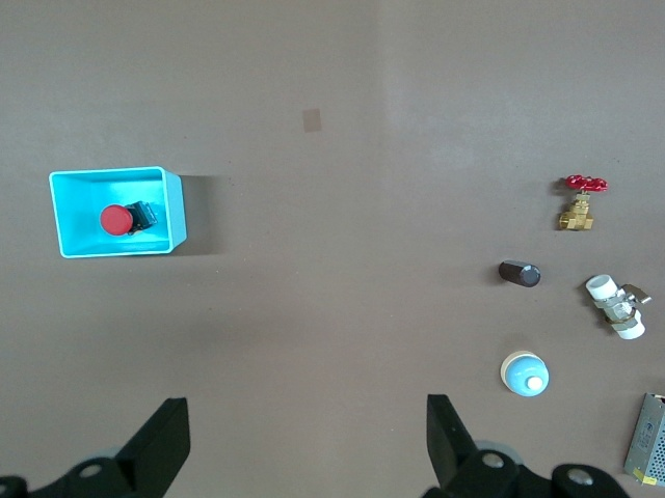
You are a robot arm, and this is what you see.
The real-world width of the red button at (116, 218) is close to 4 cm.
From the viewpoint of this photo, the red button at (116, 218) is 49 cm away.
